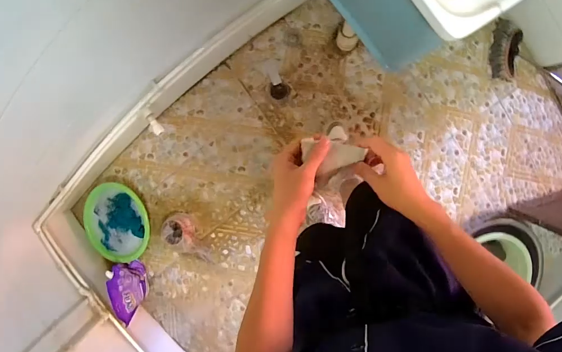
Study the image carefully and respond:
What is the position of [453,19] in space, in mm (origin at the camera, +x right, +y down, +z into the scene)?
(273, -263, 475)

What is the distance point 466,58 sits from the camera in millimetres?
1232

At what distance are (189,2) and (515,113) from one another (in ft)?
4.45

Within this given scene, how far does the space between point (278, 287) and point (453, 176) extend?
45.83 inches

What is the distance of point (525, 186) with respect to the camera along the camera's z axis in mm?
1260

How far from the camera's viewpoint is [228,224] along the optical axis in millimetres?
1425

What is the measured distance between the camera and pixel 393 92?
131.4cm

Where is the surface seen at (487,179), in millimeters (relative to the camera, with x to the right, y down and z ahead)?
(880, 14, 1295)

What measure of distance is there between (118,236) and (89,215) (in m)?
0.17

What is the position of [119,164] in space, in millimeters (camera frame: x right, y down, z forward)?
(-725, -53, 1413)

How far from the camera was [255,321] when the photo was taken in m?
0.41

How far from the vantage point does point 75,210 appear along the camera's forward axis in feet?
4.81

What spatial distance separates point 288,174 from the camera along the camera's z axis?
47.2 cm

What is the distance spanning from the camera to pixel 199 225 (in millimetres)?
1438

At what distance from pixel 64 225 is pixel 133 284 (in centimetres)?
40.1

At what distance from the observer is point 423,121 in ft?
4.33
